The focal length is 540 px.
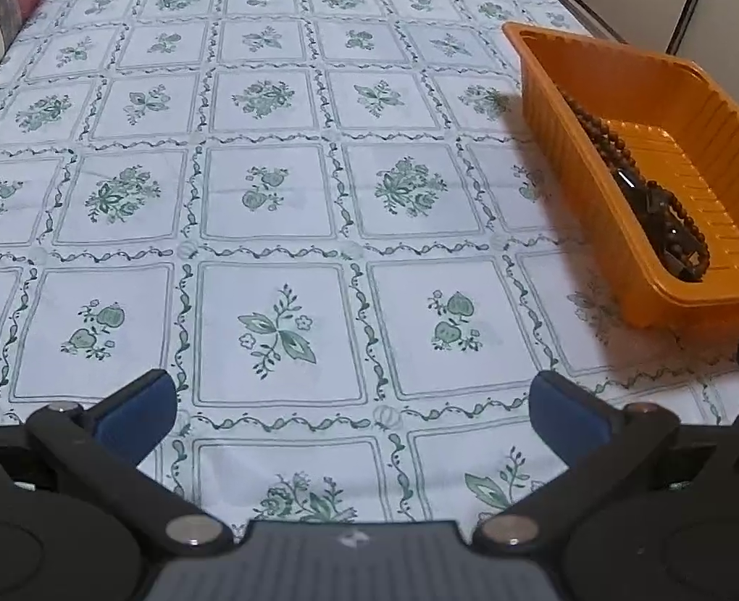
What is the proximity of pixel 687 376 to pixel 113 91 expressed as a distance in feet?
1.40

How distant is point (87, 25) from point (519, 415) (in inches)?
19.30

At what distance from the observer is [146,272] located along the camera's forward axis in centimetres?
25.6

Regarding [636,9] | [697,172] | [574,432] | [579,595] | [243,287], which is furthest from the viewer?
[636,9]

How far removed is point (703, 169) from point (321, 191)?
320 millimetres

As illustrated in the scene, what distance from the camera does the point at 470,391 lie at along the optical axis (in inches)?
9.40

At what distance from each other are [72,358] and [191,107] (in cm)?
20.9

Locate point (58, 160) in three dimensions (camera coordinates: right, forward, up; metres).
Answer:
(-0.201, 0.299, 0.086)

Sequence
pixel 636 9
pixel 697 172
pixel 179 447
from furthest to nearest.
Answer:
pixel 636 9 → pixel 697 172 → pixel 179 447

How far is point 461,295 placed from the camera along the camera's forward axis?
0.907ft

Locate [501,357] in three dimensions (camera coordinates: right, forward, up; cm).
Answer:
(6.3, 25.3, -2.8)

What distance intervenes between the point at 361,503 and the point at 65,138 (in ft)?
0.98

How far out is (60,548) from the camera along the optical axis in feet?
0.17

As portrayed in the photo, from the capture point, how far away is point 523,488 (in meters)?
0.21

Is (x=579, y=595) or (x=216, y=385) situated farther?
(x=216, y=385)

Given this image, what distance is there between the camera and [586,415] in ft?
0.34

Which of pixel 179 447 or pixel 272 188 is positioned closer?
pixel 179 447

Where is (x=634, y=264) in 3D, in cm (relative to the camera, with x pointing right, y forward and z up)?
(13.2, 24.5, 1.5)

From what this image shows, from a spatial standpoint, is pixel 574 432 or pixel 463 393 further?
pixel 463 393

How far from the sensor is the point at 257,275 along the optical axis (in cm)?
26.5

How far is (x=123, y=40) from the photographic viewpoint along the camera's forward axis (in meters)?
0.40

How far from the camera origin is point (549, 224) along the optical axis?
0.32 meters

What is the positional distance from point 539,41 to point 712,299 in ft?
0.82
